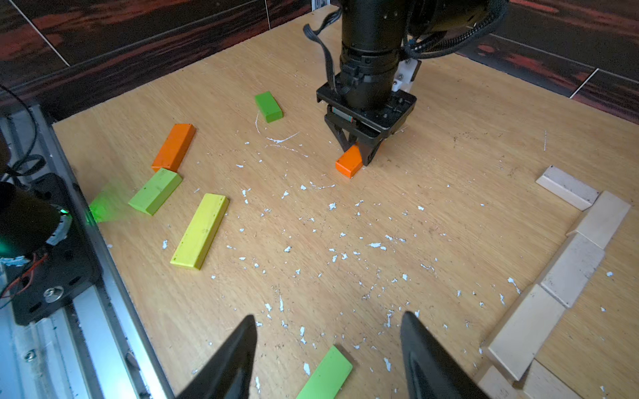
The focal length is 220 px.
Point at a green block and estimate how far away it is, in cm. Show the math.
Pixel: (151, 196)
Endpoints: (146, 183), (165, 200)
Apparent size = √((165 - 146)² + (200 - 183)²) = 25 px
Real size ≈ 3.5 cm
Distance from the camera = focal length · real size / apparent size = 220 · 3.5 / 25 = 30.8 cm
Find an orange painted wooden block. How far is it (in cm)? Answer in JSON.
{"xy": [174, 148], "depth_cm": 34.0}
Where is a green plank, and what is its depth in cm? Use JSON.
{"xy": [265, 100], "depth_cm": 39.9}
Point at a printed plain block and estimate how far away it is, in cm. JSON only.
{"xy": [513, 344], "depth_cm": 20.6}
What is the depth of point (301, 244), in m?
0.27
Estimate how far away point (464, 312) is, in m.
0.23
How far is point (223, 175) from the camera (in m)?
0.33
